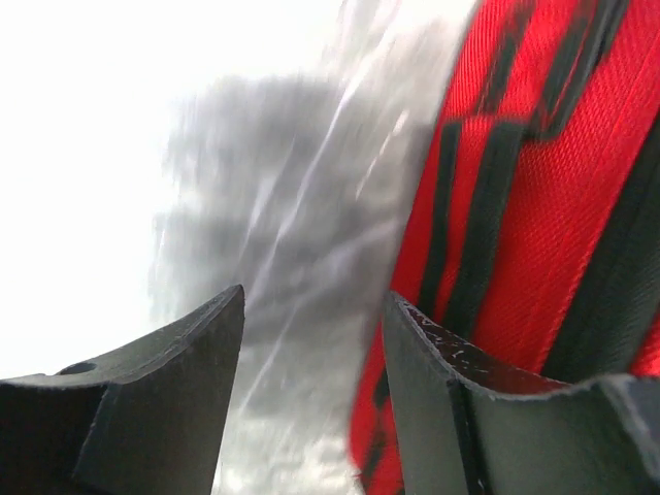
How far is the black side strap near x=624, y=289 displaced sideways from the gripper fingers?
right: 7.9 centimetres

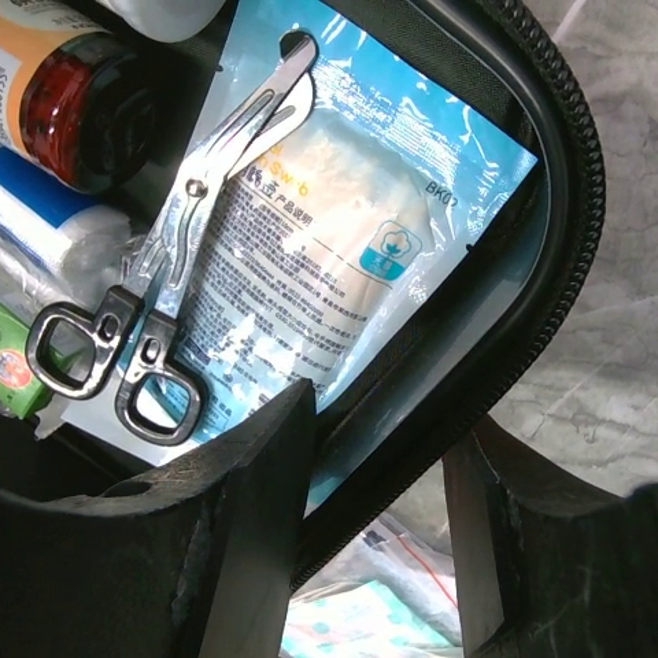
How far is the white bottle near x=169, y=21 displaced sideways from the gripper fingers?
left: 5.6 centimetres

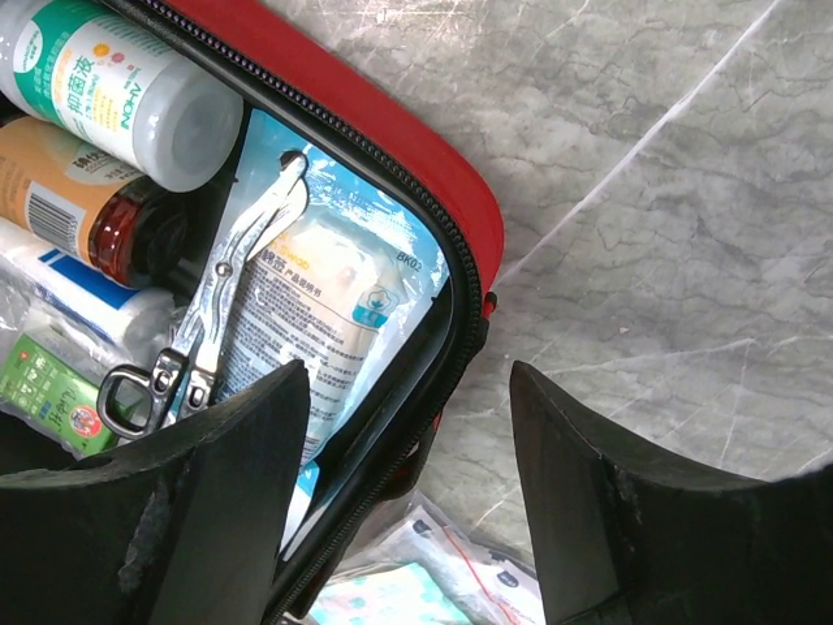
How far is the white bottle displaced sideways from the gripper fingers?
left: 10.1 centimetres

